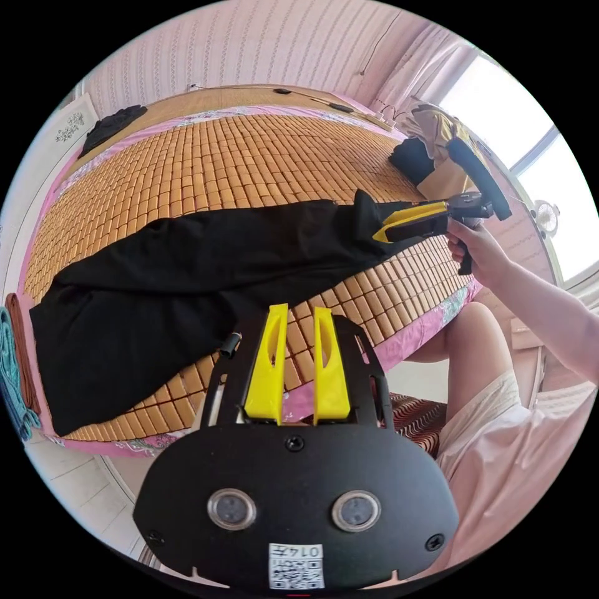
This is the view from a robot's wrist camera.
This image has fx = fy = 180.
farther from viewpoint point [261, 438] vs point [413, 274] ... point [413, 274]
further back: point [186, 196] or point [258, 399] ... point [186, 196]
deeper object, point [327, 372] vs point [269, 219] ... point [269, 219]
